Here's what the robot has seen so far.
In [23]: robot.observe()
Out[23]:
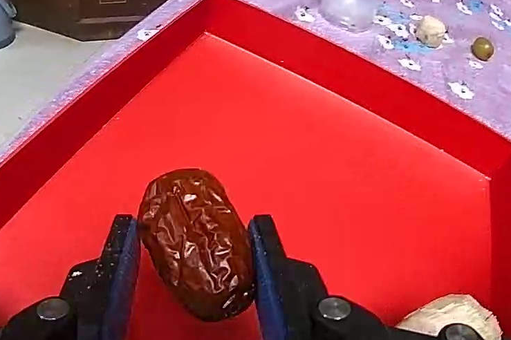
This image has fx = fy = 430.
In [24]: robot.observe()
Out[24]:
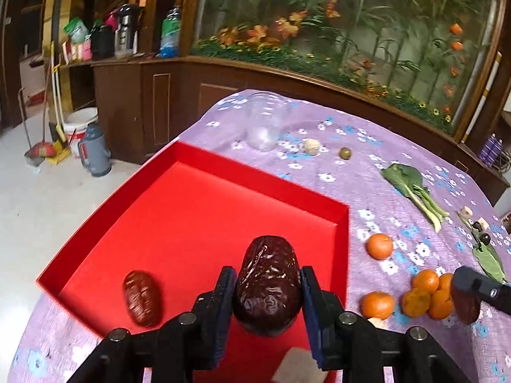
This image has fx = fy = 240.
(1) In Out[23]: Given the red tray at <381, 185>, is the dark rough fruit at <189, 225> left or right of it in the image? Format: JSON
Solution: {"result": "left"}
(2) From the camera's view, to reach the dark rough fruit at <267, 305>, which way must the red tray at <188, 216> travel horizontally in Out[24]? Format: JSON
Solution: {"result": "right"}
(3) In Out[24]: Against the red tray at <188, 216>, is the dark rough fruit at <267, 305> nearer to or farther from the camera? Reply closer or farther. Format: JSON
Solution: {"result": "closer"}
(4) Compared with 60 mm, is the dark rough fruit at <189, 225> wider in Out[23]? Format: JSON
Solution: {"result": false}
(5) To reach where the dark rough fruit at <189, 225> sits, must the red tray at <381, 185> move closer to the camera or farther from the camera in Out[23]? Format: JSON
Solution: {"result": "closer"}
